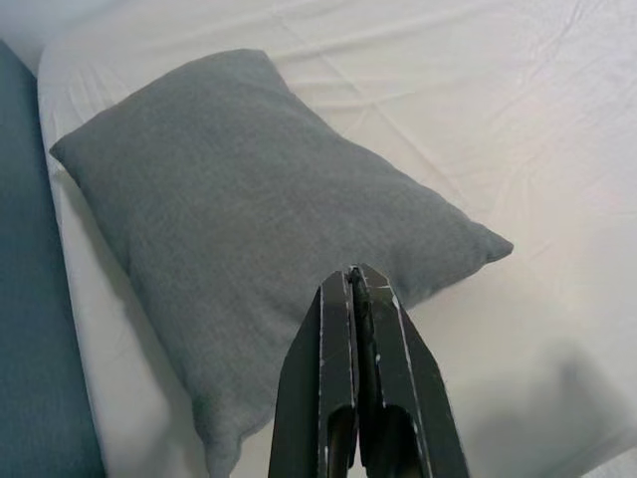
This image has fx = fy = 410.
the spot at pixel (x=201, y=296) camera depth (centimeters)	27.0
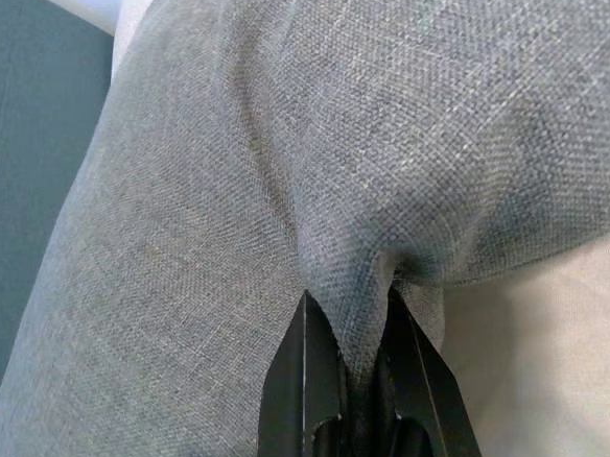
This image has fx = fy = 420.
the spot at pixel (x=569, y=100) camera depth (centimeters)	6.4
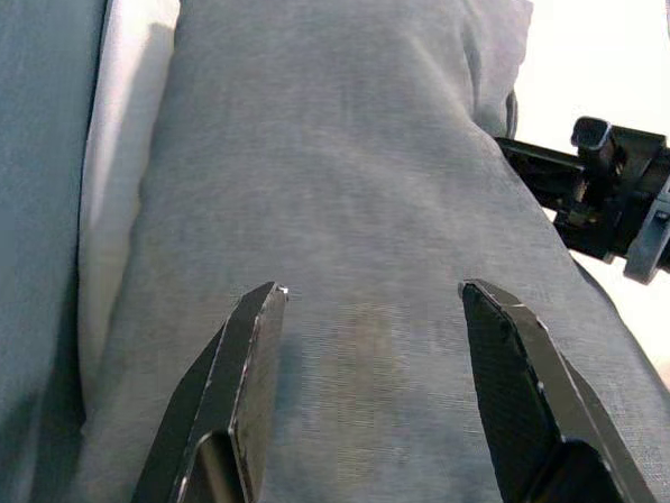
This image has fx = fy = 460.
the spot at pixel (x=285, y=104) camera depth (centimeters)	20.6
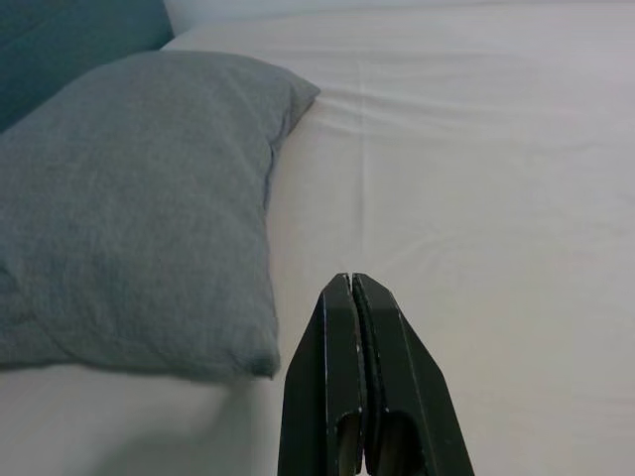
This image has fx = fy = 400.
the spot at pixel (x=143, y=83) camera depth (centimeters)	31.7
